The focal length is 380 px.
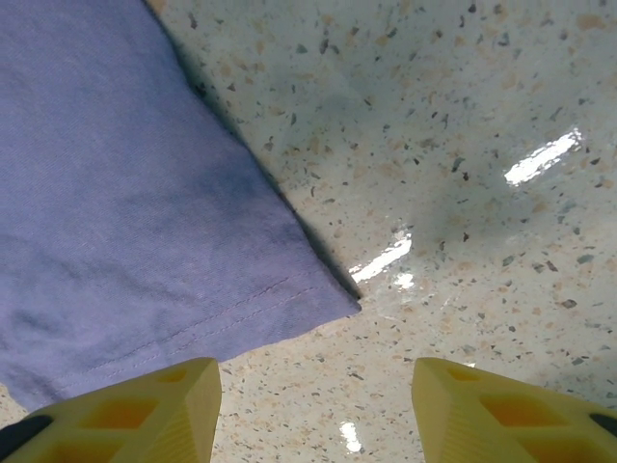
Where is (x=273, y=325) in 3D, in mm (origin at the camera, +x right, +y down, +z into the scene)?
(-13, 33, 138)

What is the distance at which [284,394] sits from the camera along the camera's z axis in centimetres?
15.9

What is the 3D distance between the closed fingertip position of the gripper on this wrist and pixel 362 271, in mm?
40

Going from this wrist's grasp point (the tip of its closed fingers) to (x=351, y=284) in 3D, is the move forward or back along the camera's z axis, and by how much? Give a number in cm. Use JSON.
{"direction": "forward", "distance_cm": 3.2}

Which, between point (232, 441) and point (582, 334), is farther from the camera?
point (232, 441)

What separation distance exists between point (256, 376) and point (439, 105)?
124 mm

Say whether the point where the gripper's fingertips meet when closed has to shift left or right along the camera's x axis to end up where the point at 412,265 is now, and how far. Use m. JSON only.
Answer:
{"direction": "right", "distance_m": 0.030}

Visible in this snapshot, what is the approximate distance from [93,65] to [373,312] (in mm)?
114

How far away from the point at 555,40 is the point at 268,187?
0.259 feet

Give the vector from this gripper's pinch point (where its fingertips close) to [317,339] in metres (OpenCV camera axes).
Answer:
(0.001, 0.004, 0.047)

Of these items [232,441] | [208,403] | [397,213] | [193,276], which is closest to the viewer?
[208,403]

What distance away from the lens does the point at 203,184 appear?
117 mm

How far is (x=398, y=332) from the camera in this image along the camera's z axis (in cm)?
13.1

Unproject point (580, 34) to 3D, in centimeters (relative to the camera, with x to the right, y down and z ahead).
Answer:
(5.9, -4.4, 8.1)

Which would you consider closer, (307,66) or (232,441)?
(307,66)

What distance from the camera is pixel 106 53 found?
0.104m

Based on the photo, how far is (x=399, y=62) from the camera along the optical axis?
0.299 feet

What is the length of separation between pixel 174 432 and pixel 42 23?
113mm

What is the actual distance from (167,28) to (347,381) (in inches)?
5.22

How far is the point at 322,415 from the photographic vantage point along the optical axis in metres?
0.160

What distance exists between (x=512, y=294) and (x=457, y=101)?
6.1 centimetres

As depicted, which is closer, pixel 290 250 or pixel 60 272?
pixel 290 250

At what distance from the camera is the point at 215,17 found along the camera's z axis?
0.311ft

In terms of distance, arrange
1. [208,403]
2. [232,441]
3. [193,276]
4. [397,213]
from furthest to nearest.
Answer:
[232,441] → [193,276] → [397,213] → [208,403]

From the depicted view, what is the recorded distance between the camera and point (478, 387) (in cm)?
7.3

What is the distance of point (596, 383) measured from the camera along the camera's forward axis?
0.405 feet

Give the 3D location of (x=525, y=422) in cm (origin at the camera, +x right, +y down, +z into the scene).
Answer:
(4.1, 3.5, 7.0)
